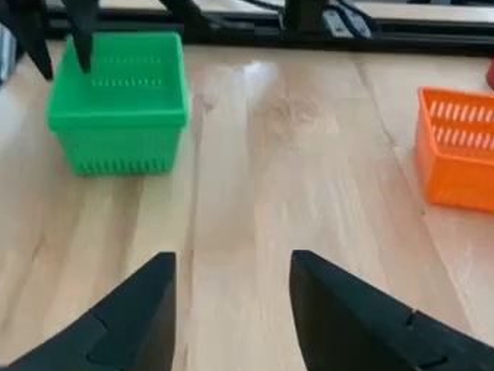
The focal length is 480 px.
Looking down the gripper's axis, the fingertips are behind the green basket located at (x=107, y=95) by 15.6 in.
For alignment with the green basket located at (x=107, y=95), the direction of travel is left.
